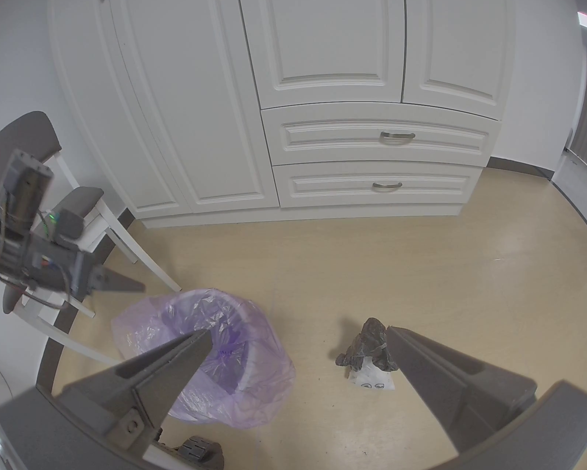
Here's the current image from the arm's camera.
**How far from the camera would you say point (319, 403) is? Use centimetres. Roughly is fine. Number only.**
36

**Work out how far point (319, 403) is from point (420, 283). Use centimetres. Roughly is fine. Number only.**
46

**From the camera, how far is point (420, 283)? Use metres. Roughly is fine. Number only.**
0.53

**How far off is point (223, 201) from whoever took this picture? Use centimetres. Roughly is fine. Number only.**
74

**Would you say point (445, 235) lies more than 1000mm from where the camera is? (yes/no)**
no

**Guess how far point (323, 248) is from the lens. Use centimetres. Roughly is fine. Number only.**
68

